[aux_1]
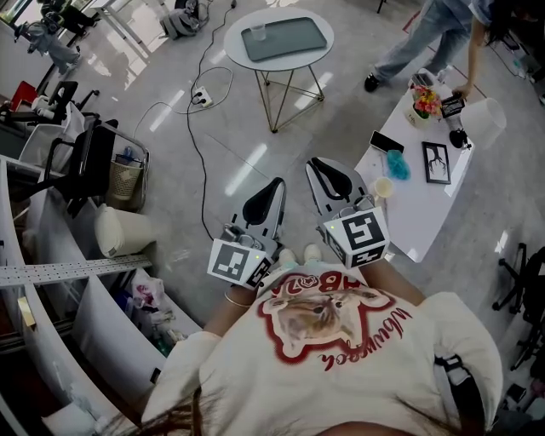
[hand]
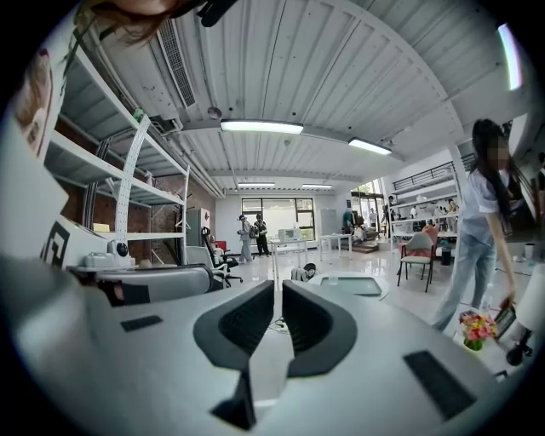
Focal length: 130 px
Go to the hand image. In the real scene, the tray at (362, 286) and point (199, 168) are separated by 3.3 m, point to point.
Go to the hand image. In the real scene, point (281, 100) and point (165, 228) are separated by 2.9 m, point to point.
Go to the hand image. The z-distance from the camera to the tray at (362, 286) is 0.6 m.
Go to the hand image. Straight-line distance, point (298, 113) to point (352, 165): 2.7 m.
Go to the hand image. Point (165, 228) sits 1.9 m from the camera.
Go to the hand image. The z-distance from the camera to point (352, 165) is 3.6 m.
